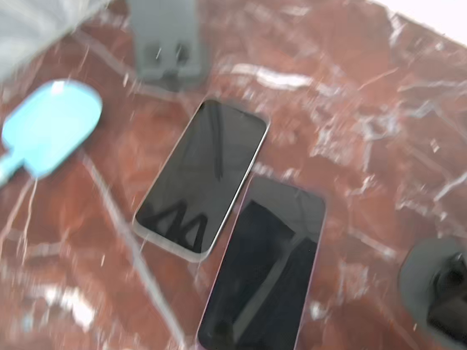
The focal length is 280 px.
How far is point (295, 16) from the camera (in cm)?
35.1
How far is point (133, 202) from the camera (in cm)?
25.2
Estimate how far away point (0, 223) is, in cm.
24.0
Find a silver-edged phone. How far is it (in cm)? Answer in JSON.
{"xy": [203, 181], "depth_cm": 25.4}
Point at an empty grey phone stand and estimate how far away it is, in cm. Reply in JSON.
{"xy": [165, 30], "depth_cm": 25.5}
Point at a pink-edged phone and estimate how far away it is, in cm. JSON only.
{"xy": [262, 278], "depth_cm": 22.8}
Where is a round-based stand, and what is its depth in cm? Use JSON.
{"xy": [421, 278], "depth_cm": 23.5}
